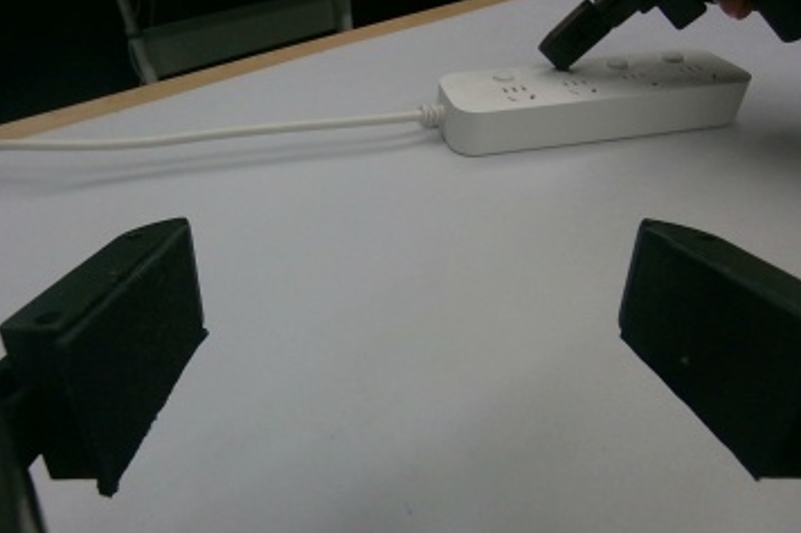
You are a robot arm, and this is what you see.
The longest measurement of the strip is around 8 inches.
